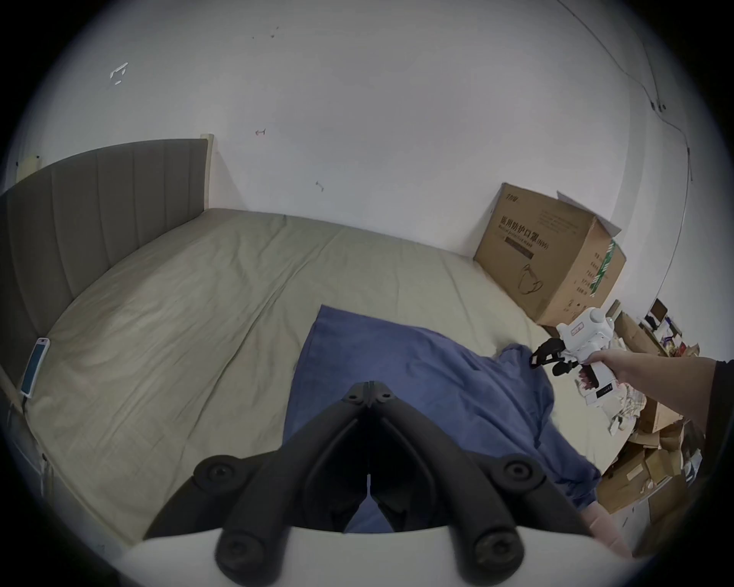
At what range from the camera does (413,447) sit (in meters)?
0.061

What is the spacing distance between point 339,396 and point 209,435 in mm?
188

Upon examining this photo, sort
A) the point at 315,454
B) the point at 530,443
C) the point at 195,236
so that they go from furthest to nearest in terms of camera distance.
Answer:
the point at 195,236
the point at 530,443
the point at 315,454

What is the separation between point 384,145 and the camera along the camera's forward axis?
836 millimetres

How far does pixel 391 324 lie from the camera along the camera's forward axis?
459 mm

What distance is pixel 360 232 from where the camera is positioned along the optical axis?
97.3cm

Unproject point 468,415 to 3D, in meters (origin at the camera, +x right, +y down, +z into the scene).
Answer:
(0.170, 0.204, 0.302)

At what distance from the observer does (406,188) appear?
3.138ft

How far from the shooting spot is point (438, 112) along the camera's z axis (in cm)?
74.6

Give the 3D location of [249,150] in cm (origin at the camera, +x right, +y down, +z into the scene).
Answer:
(-54.7, -67.0, 77.2)

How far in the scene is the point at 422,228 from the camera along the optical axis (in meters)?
1.080

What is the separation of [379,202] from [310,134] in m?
0.464

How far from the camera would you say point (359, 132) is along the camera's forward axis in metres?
0.793

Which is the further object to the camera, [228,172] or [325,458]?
[228,172]

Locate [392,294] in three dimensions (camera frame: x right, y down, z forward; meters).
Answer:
(0.067, 0.001, 0.571)

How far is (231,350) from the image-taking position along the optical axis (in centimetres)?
29.7

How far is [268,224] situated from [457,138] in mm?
957

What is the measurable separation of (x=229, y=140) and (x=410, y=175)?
89.7 centimetres

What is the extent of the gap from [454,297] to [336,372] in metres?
0.484

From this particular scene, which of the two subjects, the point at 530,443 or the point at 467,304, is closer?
the point at 530,443

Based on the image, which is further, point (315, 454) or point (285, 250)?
point (285, 250)

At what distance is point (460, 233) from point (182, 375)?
127.0 centimetres

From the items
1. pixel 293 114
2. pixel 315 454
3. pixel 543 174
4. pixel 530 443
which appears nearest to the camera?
pixel 315 454
